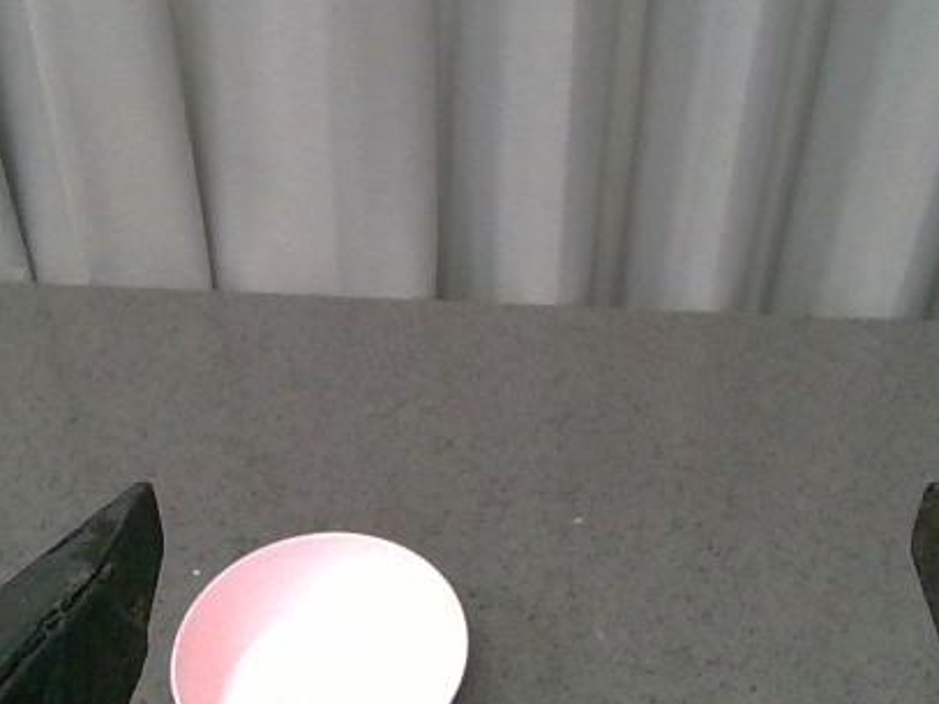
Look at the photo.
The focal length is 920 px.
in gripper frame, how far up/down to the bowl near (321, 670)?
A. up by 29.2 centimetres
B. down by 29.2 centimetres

B

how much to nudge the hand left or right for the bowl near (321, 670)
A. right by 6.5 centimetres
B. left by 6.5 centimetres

B

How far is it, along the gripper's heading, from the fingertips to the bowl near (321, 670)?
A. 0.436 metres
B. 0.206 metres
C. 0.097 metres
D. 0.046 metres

B

